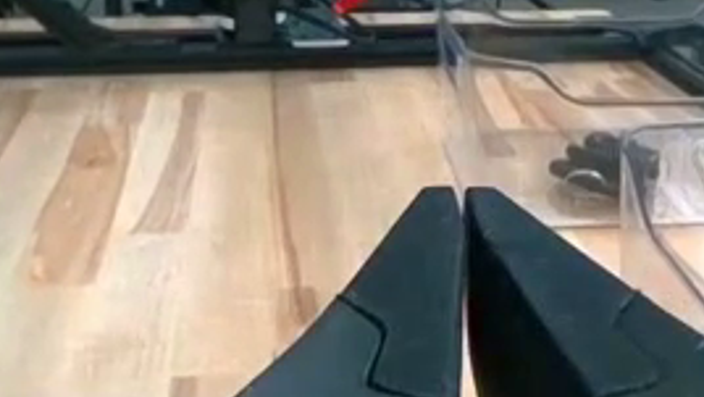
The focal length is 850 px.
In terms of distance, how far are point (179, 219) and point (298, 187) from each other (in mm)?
79

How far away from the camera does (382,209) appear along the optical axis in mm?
527

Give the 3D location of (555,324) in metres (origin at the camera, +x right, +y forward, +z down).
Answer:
(0.017, 0.071, 0.010)

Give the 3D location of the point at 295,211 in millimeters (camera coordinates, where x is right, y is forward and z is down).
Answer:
(-34, 523, 7)

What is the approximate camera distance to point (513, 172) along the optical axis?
0.57 m

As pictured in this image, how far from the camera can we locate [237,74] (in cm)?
74.5

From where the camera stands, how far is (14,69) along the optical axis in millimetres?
734

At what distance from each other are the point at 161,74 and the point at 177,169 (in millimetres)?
196

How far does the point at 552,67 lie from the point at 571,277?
2.410ft

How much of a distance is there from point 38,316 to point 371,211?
19.5cm

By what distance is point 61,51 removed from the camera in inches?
29.00

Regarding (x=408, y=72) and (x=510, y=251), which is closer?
(x=510, y=251)

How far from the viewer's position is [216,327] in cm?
42.1

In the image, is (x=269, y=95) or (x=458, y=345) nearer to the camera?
(x=458, y=345)

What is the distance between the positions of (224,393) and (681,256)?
0.865 feet

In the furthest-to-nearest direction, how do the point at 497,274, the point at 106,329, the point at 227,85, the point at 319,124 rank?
the point at 227,85, the point at 319,124, the point at 106,329, the point at 497,274

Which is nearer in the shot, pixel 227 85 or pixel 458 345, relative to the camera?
pixel 458 345

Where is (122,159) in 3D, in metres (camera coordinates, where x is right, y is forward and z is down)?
(-0.155, 0.587, -0.028)

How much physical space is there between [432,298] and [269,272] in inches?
15.40

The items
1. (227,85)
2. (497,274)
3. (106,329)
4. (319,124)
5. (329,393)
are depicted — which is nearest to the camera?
(329,393)

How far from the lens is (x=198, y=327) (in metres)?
0.42

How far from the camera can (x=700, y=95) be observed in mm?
699

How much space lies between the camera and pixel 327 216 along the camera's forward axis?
51.7cm
